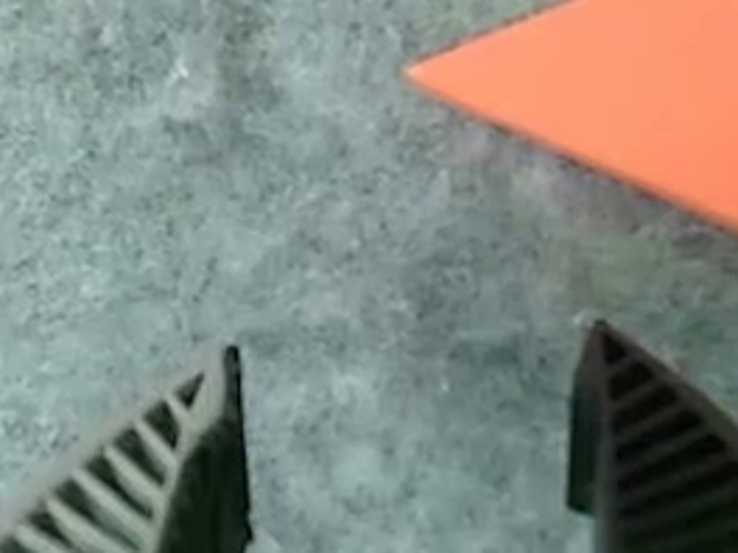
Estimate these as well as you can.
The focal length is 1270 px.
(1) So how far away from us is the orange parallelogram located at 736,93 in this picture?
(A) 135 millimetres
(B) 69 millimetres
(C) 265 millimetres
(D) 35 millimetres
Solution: (A)
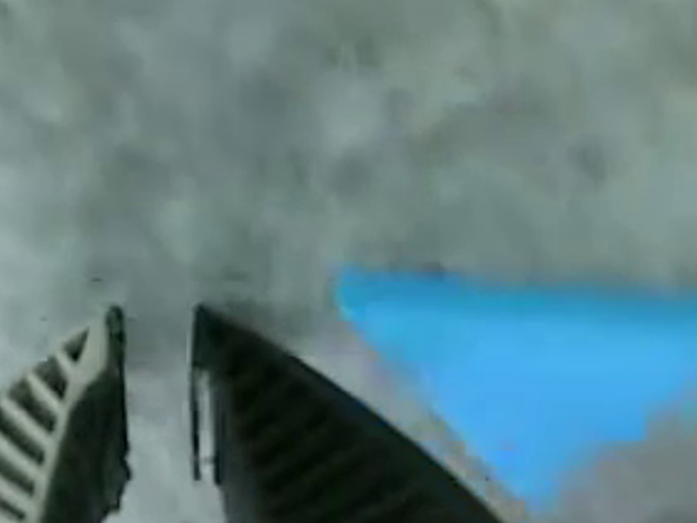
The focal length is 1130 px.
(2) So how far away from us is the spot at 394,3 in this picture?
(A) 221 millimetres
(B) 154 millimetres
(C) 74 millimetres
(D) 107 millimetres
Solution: (D)
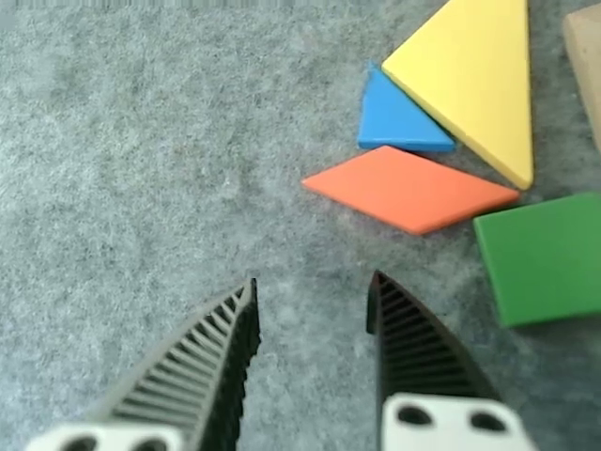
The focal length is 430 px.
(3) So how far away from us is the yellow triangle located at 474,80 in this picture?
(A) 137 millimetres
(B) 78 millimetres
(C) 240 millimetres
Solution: (A)
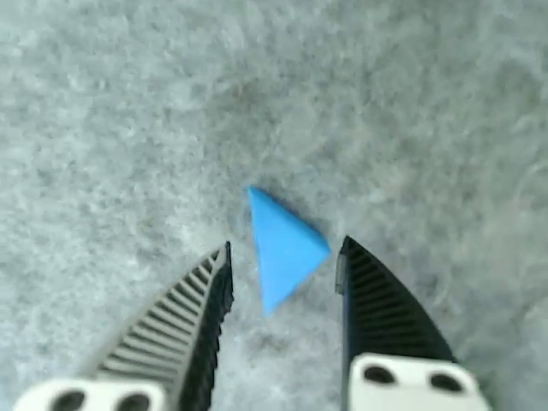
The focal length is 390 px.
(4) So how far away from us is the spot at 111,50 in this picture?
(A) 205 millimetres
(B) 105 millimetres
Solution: (B)
